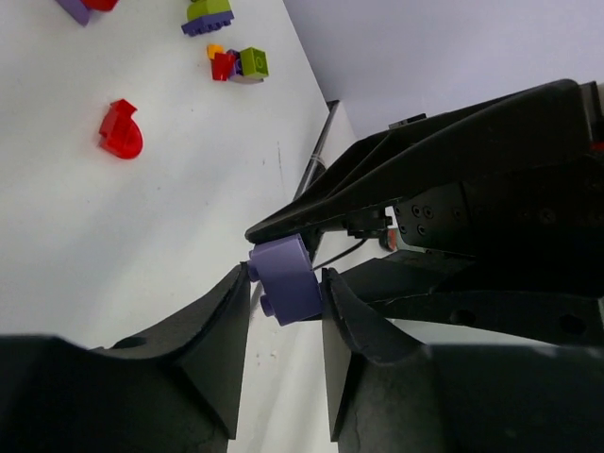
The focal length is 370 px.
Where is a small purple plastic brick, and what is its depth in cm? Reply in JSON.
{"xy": [279, 263], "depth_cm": 14.2}
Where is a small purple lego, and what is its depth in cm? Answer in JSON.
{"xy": [82, 13], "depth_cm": 30.0}
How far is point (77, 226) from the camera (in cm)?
29.6
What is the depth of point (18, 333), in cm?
25.5
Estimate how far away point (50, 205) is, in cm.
27.9
